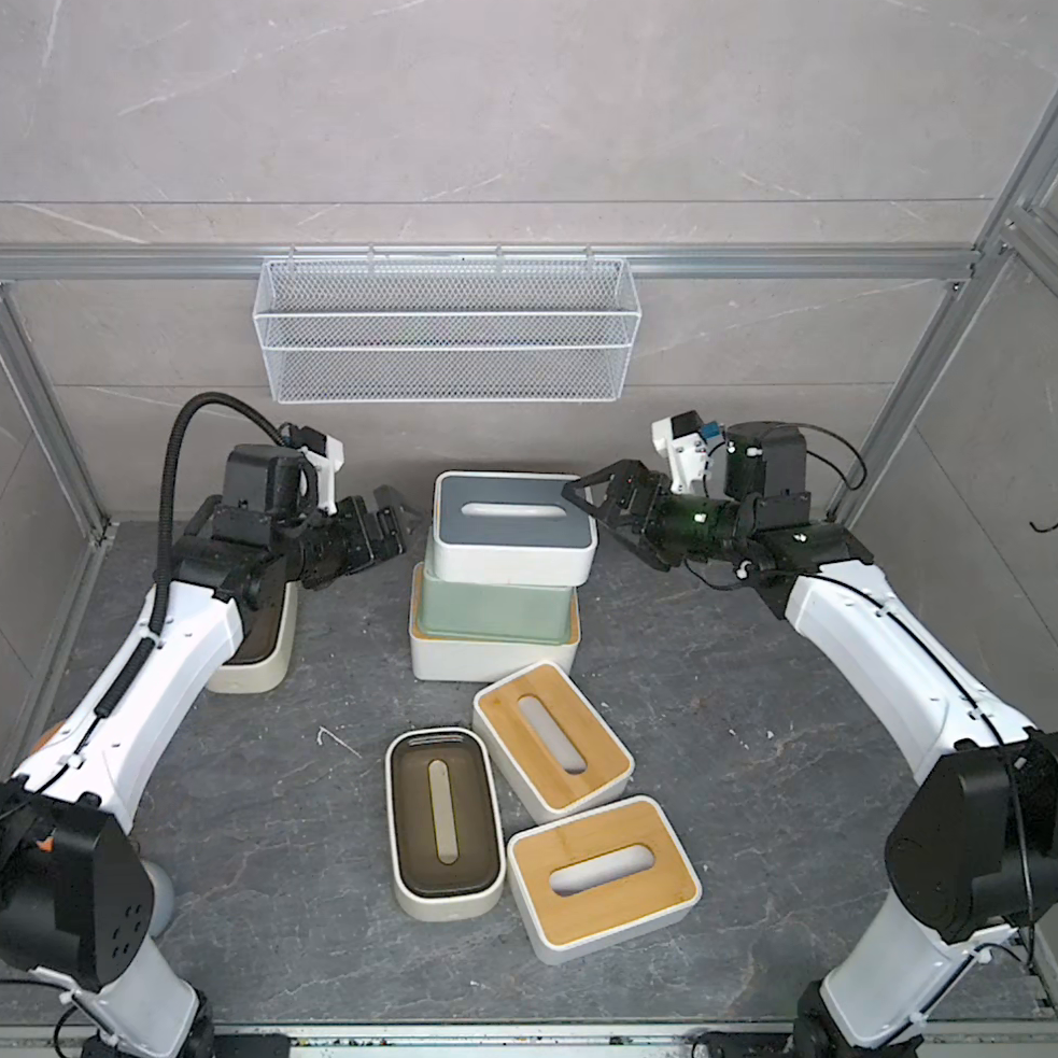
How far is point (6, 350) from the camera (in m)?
1.00
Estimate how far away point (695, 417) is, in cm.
78.9
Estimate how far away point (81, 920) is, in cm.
44.5
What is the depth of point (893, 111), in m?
0.83
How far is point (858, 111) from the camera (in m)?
0.83
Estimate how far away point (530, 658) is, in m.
1.00
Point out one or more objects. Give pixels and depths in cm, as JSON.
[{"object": "green square tissue box", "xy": [484, 611], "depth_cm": 104.9}, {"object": "white wire mesh basket", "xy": [361, 342], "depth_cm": 102.4}, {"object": "bamboo-lid tissue box front", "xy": [583, 883], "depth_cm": 85.7}, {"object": "bamboo-lid tissue box", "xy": [535, 728], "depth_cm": 97.5}, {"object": "large white bamboo-lid tissue box", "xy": [451, 661], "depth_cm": 99.5}]
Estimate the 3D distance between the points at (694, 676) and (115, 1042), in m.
0.78
